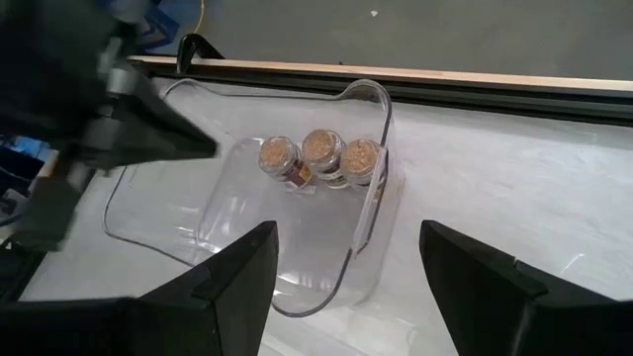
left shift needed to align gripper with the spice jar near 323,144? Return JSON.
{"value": true}
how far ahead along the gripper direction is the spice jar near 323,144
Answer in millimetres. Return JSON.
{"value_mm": 181}
